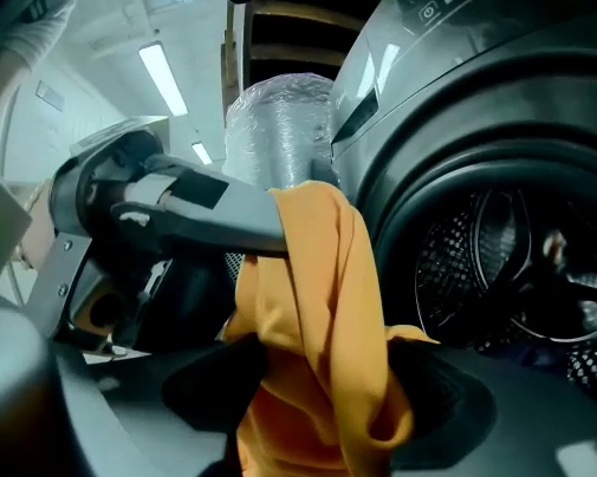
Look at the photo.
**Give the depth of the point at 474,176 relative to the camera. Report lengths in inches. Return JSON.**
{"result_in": 3}

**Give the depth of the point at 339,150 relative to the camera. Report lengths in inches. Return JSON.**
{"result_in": 11}

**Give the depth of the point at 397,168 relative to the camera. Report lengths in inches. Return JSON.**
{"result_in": 6}

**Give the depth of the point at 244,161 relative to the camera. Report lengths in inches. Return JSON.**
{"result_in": 21}

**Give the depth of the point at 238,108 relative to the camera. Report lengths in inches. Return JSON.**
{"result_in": 20}

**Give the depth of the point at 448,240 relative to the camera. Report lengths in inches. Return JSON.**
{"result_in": 15}

